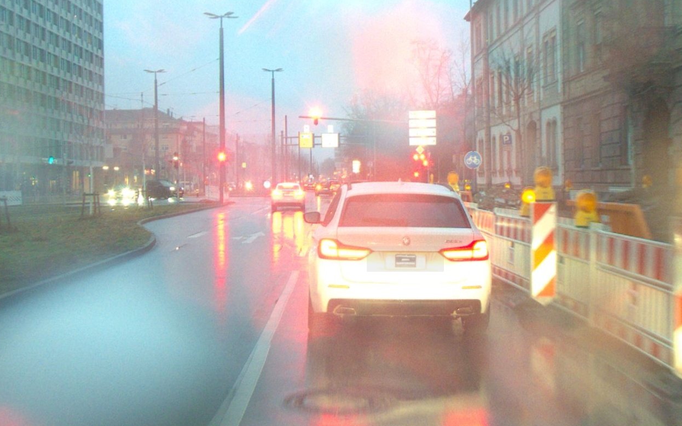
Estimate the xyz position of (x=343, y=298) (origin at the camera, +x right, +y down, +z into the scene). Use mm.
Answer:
(25, 707, 7745)

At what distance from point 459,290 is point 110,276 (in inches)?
303

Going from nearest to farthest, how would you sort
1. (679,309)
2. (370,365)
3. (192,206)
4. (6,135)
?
(679,309) < (370,365) < (6,135) < (192,206)

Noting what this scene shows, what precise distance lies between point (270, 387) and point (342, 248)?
1.29 metres

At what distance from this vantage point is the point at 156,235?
891 inches

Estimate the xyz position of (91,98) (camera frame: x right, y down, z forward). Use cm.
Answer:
(-1041, -455, 3721)

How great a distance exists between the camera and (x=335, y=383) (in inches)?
303

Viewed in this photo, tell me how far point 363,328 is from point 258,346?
93 centimetres

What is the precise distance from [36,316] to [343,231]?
4.47 m

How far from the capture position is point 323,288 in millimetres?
7753

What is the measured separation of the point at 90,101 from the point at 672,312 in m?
34.2

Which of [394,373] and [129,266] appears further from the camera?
[129,266]

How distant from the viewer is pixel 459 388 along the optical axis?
770 cm

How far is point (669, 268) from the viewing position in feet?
19.4

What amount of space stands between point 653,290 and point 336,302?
2.82 metres

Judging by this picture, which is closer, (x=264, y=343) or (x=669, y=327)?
(x=669, y=327)

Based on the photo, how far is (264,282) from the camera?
7.66 meters

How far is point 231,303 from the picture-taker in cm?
771

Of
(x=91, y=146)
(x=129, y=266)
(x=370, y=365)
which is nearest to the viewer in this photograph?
(x=370, y=365)

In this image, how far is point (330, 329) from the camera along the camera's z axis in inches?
304

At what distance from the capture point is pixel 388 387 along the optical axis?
766 centimetres

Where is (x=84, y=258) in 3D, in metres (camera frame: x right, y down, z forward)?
(-4.69, 0.79, 16.48)
